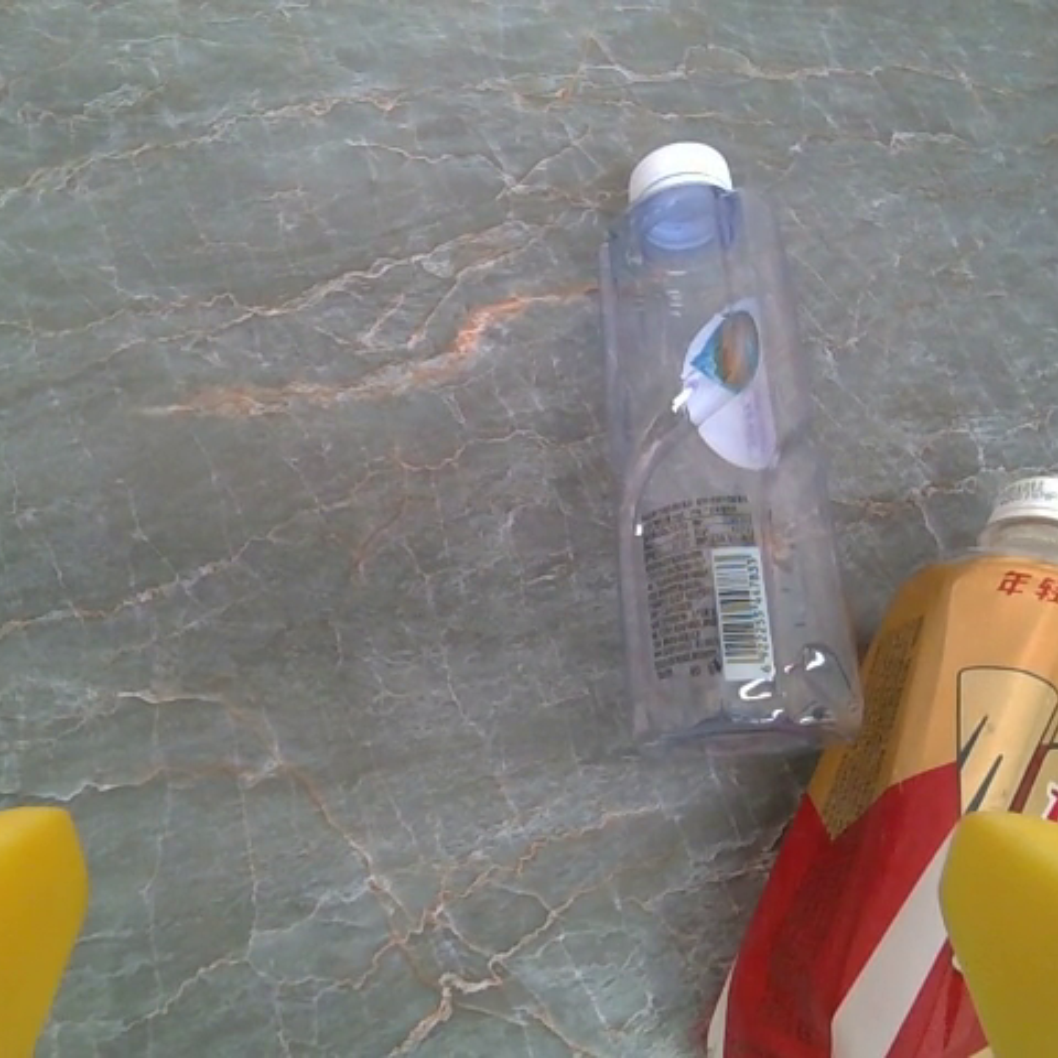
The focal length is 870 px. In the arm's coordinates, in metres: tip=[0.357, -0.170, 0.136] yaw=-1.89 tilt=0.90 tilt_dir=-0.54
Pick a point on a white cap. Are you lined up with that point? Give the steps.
White cap: at (679, 164)
Where the gripper would land if it went straight down: (377, 889)
Gap right in the image ≈ 0.075 m
Gap up in the image ≈ 0.202 m
Image right, in the arm's axes = (cos(yaw), sin(yaw)) = (cos(-1.89), sin(-1.89)) = (-0.314, -0.949)
Image up, in the arm's axes = (-sin(yaw), cos(yaw)) = (0.949, -0.314)
Move = gap right × image right + gap up × image up = 0.075 × (-0.314, -0.949) + 0.202 × (0.949, -0.314) = (0.168, -0.135) m
Target = tip + move = (0.357, -0.170) + (0.168, -0.135) = (0.525, -0.305) m
Distance to move = √(0.168² + (-0.135)²) = 0.216 m
Lined up (within 0.02 m)? 0.216 ≥ 0.02, so no
